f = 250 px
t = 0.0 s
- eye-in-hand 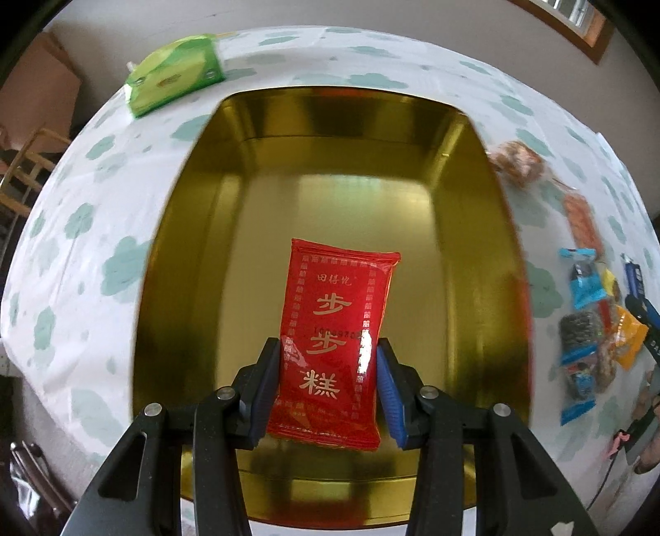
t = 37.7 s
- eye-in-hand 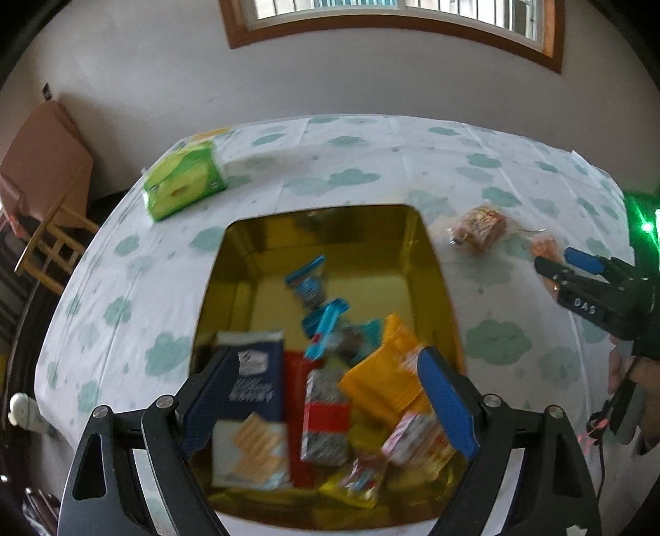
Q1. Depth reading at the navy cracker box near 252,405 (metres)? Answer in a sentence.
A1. The navy cracker box near 252,405 lies at roughly 0.149 metres from the camera.

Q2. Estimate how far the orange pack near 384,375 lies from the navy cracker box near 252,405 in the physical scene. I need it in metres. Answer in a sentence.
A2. The direct distance between the navy cracker box near 252,405 and the orange pack near 384,375 works out to 0.088 metres.

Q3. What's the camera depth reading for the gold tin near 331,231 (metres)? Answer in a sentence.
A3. Seen from the camera, the gold tin near 331,231 lies at a depth of 0.239 metres.

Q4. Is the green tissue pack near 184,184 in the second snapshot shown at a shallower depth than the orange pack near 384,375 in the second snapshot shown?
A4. no

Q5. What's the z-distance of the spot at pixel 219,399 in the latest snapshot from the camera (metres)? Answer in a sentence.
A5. The distance between the camera and the spot at pixel 219,399 in the latest snapshot comes out to 0.083 metres.

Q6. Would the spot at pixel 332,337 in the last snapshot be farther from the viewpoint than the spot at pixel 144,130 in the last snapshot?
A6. no

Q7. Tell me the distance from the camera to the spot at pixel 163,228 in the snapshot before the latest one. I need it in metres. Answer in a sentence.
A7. The camera sees the spot at pixel 163,228 in the snapshot before the latest one at a depth of 0.102 metres.

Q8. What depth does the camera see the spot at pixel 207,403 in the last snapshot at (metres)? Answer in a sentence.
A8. The distance between the lens and the spot at pixel 207,403 in the last snapshot is 0.074 metres.

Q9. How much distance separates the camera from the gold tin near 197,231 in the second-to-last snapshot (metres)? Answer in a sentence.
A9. The image puts the gold tin near 197,231 in the second-to-last snapshot at a depth of 0.137 metres.

